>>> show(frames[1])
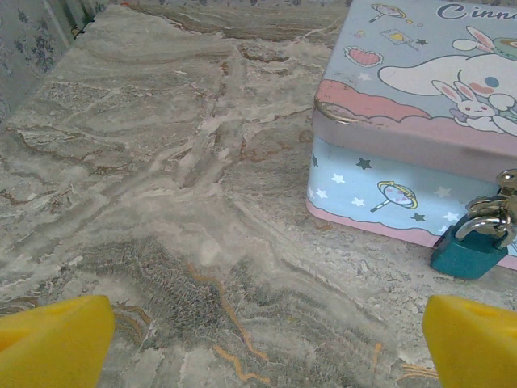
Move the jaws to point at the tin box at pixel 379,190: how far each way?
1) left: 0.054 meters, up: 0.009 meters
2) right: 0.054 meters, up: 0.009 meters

2

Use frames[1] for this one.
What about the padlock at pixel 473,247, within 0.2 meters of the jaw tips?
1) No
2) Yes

2

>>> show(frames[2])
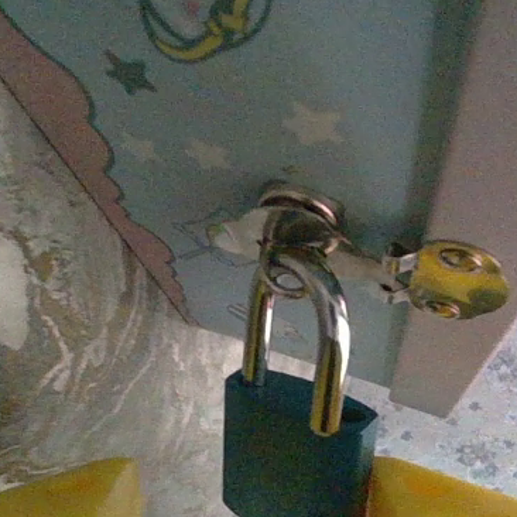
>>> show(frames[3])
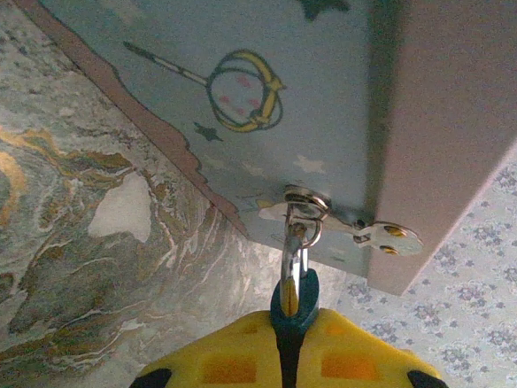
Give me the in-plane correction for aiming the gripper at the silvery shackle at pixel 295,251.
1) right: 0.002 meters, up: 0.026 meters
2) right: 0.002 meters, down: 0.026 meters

1

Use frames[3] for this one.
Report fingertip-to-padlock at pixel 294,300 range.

0.017 meters

